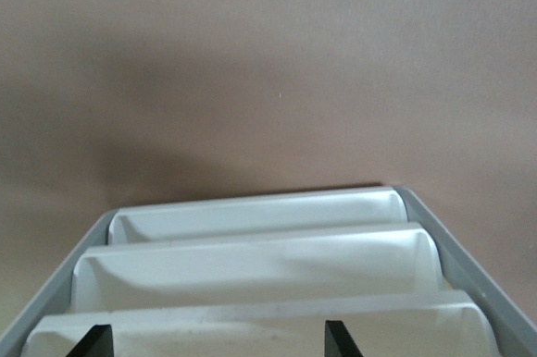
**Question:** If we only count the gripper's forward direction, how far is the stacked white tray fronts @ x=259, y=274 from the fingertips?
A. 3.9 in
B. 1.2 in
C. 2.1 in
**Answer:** A

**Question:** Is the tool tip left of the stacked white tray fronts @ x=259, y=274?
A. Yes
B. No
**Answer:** A

